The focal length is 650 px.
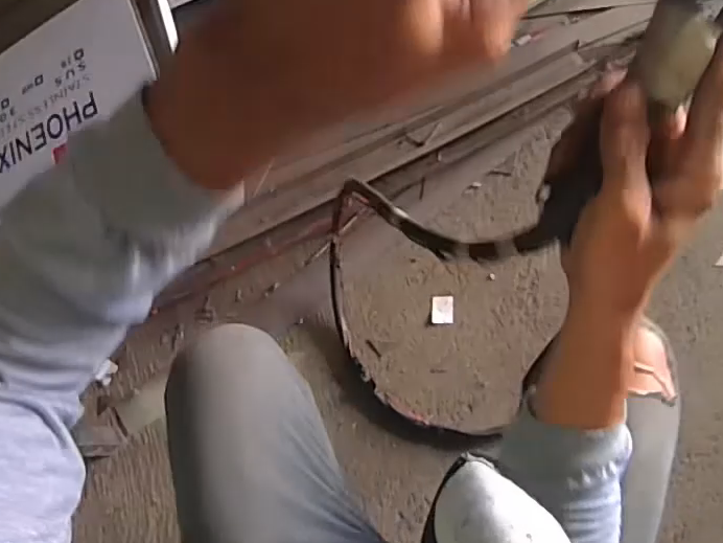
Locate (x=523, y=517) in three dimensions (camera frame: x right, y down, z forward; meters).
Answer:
(0.066, 0.101, 0.242)

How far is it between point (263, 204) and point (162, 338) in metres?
0.28

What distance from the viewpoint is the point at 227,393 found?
0.60m

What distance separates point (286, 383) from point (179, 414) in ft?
0.36

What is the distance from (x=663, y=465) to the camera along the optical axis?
1.767 feet

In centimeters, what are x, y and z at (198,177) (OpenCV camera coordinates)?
(-6.1, -3.4, 23.3)

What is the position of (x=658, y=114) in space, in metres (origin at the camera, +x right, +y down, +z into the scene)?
(0.153, -0.072, 0.296)

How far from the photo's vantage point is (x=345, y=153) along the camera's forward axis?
3.211 ft

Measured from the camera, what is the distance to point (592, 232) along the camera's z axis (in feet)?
1.00

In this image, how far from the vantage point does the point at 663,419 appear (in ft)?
1.78

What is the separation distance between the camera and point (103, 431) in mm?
937

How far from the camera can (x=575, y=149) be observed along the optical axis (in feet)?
1.10

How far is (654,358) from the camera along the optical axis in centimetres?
55.9

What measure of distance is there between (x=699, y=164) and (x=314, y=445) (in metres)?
0.45

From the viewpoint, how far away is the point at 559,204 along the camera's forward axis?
13.95 inches

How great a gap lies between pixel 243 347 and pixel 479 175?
0.47 meters
